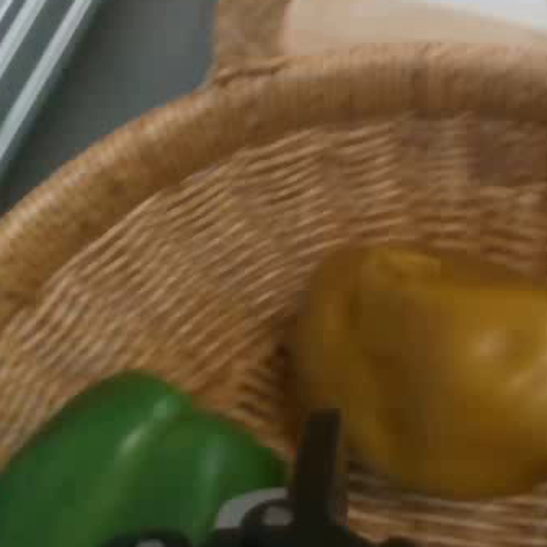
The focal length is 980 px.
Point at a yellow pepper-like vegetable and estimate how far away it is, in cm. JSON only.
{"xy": [458, 369], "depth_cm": 23.5}
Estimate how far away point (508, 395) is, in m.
0.231
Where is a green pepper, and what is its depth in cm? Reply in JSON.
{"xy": [82, 516], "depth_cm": 21.6}
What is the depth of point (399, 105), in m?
0.250
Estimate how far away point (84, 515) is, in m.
0.216
